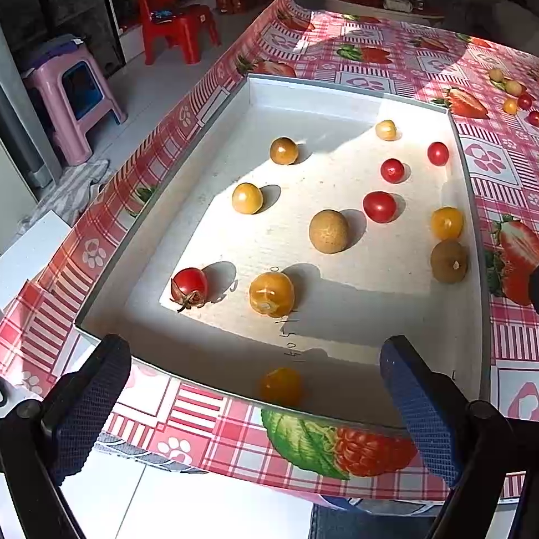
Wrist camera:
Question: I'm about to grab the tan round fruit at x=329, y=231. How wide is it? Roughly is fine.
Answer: 1 in wide.

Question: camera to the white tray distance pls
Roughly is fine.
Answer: 8 in.

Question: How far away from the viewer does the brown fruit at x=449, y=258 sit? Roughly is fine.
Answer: It's about 7 in away.

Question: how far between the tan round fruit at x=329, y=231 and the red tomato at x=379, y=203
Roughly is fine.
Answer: They're about 2 in apart.

